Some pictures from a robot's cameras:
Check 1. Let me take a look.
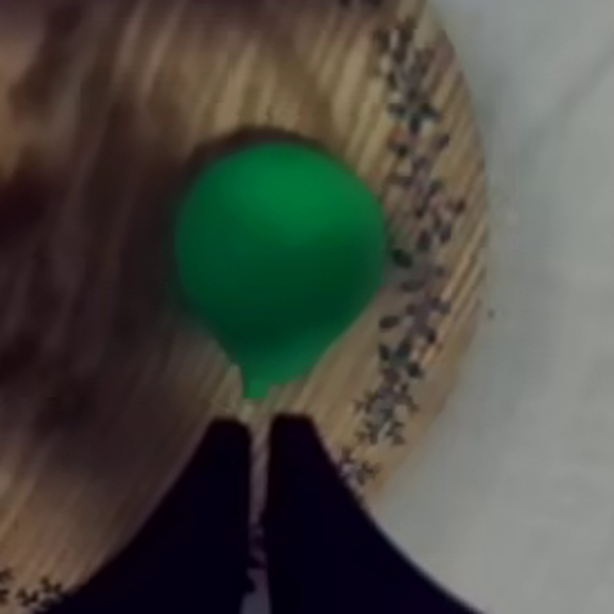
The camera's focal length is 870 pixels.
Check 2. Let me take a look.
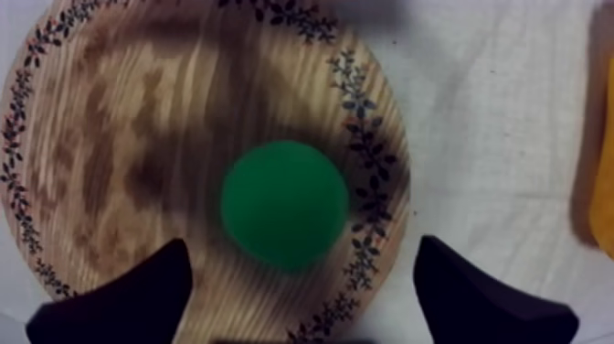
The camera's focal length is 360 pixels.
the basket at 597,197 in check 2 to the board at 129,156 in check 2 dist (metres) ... 0.344
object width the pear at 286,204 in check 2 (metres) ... 0.061
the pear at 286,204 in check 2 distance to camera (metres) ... 0.161
